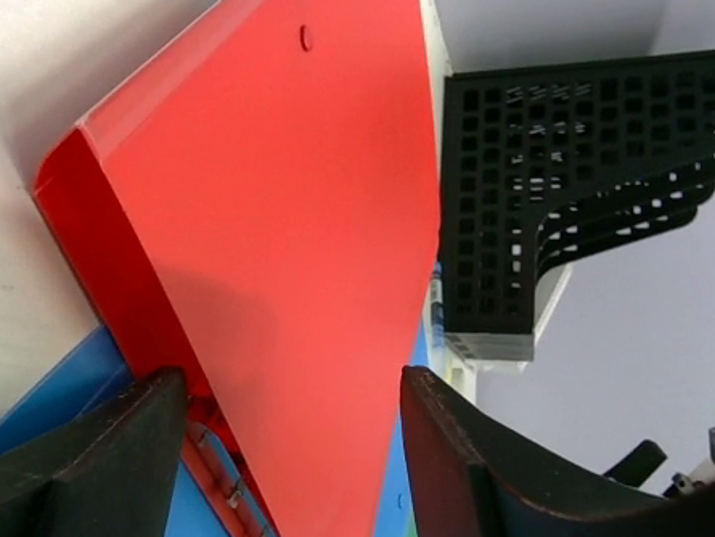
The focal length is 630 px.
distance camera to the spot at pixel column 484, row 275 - 58 centimeters
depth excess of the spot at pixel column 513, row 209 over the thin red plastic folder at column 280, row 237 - 41 centimeters
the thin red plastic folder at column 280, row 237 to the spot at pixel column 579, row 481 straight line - 12 centimeters
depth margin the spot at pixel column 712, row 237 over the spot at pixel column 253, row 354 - 86 centimeters
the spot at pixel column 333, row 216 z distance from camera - 23 centimeters
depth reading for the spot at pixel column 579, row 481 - 8 centimeters
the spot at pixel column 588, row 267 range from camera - 106 centimeters
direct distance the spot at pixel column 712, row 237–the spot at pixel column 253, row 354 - 104 centimeters
